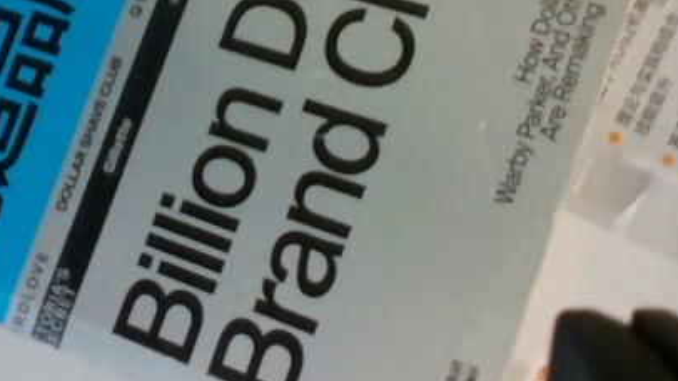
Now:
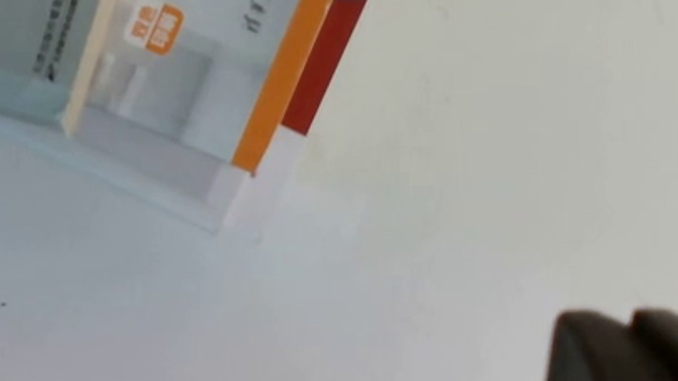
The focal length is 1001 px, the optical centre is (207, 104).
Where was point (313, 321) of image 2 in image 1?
out of view
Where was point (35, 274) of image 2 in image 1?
out of view
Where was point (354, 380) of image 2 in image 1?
out of view
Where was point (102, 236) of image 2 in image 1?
out of view
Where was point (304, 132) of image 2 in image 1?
out of view
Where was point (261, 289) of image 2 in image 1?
out of view
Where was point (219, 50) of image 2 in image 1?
out of view
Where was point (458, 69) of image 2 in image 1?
out of view
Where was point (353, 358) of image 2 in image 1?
out of view
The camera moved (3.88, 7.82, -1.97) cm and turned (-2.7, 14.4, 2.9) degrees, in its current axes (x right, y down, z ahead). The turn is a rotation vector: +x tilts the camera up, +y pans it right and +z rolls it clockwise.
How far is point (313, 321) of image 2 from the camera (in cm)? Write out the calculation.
Match in image 1: out of view, so can't triangulate
Estimated depth ≈ 34.8 cm
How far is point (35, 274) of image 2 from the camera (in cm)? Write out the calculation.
Match in image 1: out of view, so can't triangulate
Estimated depth ≈ 34.9 cm
